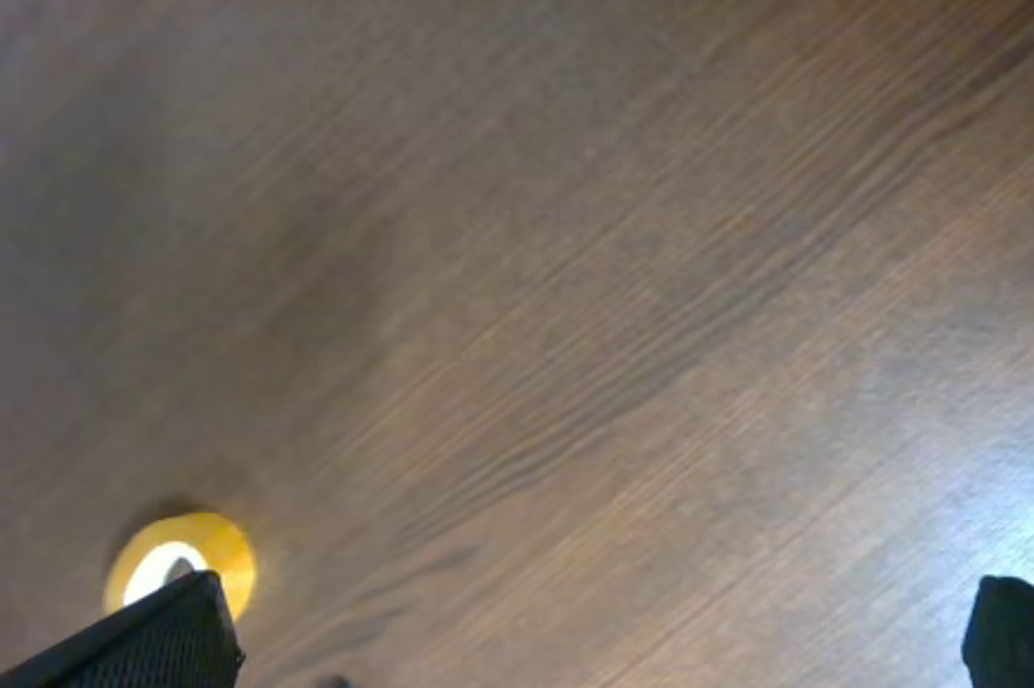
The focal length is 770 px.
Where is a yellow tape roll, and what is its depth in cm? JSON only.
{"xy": [195, 537], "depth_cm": 30.8}
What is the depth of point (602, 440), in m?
0.311
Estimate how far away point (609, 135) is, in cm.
32.0
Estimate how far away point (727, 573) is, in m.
0.302
